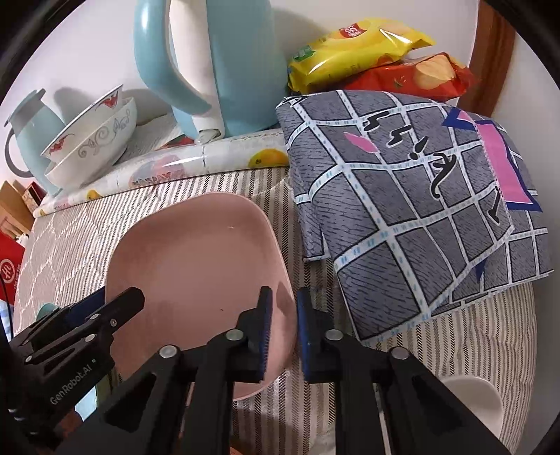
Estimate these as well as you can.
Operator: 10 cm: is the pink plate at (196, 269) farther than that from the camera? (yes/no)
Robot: yes
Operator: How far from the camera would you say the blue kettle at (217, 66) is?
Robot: Measured from the camera, the blue kettle at (217, 66) is 13.9 cm away.
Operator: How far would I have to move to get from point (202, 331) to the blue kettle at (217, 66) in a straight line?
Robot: Taking depth into account, point (202, 331) and the blue kettle at (217, 66) are 21.9 cm apart.
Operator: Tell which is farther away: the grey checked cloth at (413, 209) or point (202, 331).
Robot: In this photo, of the grey checked cloth at (413, 209) and point (202, 331), the more distant one is point (202, 331).
